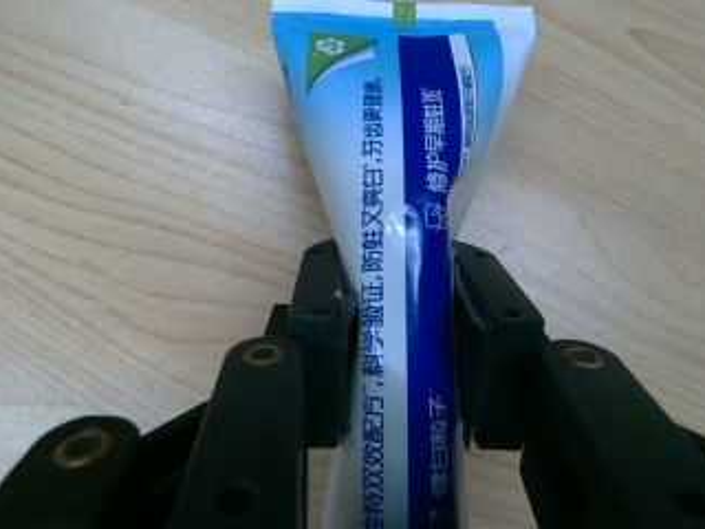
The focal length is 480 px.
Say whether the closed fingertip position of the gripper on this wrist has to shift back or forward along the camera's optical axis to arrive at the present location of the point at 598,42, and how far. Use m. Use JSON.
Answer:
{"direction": "forward", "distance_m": 0.029}

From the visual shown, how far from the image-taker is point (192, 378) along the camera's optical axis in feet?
0.377

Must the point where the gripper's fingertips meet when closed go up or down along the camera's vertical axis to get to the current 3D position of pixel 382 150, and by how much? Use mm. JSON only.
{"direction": "up", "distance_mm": 29}

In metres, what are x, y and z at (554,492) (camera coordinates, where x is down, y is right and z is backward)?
(0.032, 0.028, -0.066)

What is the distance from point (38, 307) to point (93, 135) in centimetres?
4.5

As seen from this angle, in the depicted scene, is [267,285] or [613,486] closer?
[613,486]

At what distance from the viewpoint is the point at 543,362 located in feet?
0.237

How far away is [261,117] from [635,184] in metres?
0.106

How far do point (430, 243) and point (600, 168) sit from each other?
8.0 centimetres

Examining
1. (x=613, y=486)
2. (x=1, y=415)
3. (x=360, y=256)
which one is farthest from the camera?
(x=1, y=415)

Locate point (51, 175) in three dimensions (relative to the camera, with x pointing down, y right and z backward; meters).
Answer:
(-0.022, -0.075, -0.119)

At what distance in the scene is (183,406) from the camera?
11.3 centimetres

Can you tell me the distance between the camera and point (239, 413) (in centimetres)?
6.1

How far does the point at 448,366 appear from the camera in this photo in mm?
82

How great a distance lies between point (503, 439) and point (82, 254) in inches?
4.09

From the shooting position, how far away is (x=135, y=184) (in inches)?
4.76

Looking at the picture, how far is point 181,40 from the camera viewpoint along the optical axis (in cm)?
12.9

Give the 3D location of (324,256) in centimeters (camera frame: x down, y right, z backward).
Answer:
(-0.2, -0.6, -9.8)

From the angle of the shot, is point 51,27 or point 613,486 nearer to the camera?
point 613,486

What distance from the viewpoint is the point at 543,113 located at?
0.135 meters

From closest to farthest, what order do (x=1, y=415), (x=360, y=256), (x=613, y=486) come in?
(x=613, y=486) → (x=360, y=256) → (x=1, y=415)

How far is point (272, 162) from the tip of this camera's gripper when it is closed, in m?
0.049

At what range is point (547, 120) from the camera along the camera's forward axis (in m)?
0.135

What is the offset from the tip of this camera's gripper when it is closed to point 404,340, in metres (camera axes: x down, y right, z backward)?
(0.004, -0.001, 0.031)

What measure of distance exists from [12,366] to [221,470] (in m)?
0.088

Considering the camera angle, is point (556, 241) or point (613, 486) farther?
point (556, 241)

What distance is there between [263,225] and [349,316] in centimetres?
4.9
